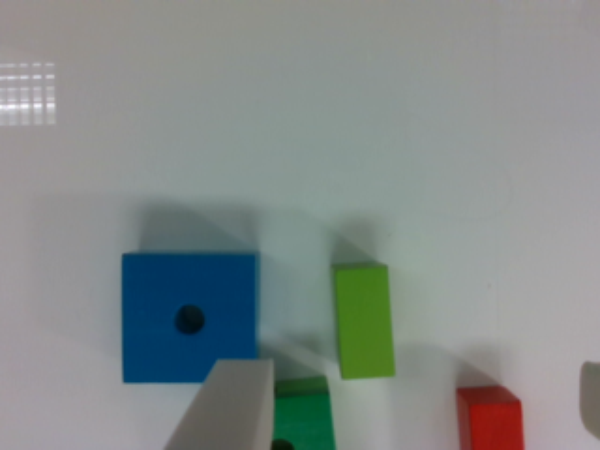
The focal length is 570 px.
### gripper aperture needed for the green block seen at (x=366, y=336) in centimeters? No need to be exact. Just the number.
3

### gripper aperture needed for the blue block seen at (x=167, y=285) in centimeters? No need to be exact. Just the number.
7

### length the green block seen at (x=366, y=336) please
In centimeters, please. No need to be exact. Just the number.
6

